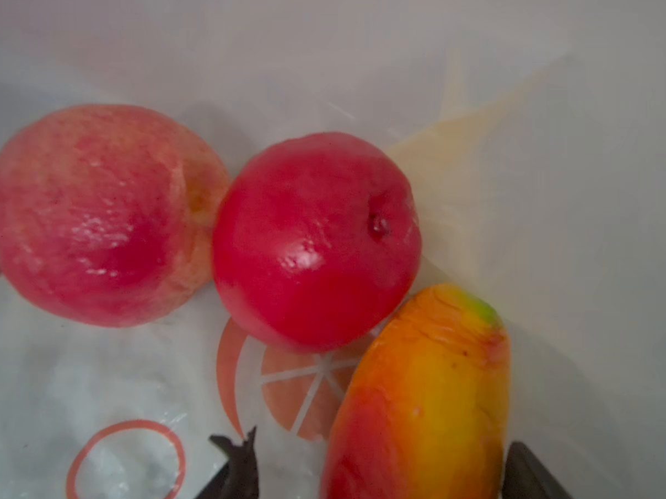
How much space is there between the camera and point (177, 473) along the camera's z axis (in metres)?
0.13

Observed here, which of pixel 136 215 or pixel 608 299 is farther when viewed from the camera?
pixel 608 299

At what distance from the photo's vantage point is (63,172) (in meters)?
0.10

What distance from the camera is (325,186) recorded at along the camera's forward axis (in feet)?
0.33

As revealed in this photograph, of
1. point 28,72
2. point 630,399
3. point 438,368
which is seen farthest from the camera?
point 28,72

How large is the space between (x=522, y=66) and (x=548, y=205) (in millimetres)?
76

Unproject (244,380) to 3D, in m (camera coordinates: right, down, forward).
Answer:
(-0.030, 0.043, 0.136)

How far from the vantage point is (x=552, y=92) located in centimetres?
17.7

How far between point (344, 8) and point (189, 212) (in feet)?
0.48

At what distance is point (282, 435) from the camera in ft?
0.42

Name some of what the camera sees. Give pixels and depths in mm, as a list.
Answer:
- paler red apple (102, 215): 102 mm
- glossy red apple (314, 243): 96 mm
- red-yellow mango-like fruit (422, 427): 84 mm

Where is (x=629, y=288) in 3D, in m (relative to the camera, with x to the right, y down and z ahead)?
(0.125, 0.015, 0.140)

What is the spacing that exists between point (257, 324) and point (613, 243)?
0.15 metres

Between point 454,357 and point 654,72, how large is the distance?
204 mm

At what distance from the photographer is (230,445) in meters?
0.13

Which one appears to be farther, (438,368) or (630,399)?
(630,399)

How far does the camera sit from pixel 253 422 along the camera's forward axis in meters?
0.13

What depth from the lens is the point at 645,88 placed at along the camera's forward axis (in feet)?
0.58
